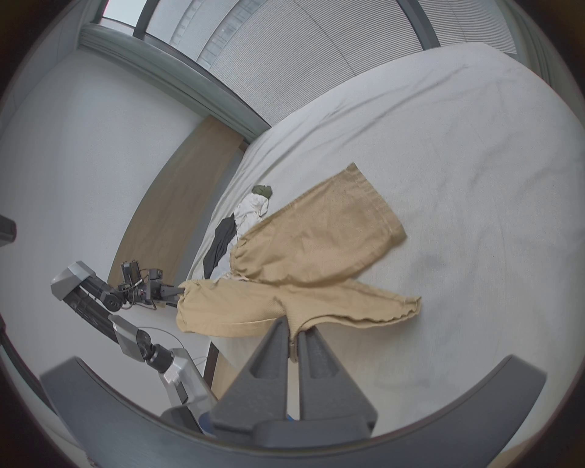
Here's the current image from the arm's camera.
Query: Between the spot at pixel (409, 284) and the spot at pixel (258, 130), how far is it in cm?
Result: about 148.0cm
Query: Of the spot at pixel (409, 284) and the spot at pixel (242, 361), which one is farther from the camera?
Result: the spot at pixel (242, 361)
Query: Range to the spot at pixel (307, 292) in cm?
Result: about 30.4cm
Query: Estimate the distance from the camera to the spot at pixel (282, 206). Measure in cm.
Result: about 51.3cm
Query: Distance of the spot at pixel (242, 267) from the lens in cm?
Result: about 44.5cm
